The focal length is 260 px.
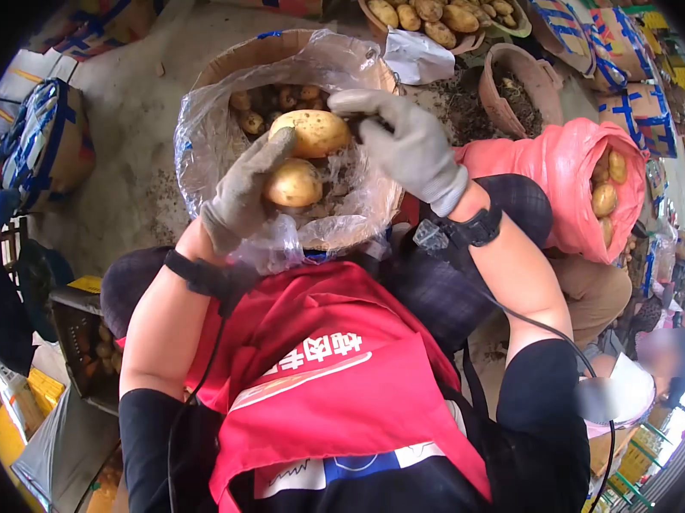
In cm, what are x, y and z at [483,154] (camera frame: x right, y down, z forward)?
(36.5, -27.4, 58.1)

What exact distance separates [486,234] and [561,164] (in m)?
0.313

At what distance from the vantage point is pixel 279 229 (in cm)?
50.9

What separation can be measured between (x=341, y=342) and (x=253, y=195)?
0.687ft

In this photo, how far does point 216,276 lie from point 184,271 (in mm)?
39

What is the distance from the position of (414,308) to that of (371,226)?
161mm

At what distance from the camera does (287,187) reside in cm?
24.5

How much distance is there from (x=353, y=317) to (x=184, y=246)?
0.751 ft

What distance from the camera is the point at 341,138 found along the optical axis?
24.2 centimetres

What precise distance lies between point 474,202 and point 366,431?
0.776 feet

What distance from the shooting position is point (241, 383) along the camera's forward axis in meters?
0.317

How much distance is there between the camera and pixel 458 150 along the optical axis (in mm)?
652

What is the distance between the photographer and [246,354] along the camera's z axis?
326 mm

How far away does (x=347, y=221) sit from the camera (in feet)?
1.718

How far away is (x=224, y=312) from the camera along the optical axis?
30.8 cm

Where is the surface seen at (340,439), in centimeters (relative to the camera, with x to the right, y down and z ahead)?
(-0.3, 14.6, 17.3)

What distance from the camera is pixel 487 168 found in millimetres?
556

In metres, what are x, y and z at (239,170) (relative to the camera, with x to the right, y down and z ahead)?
(-0.101, -0.084, 0.234)
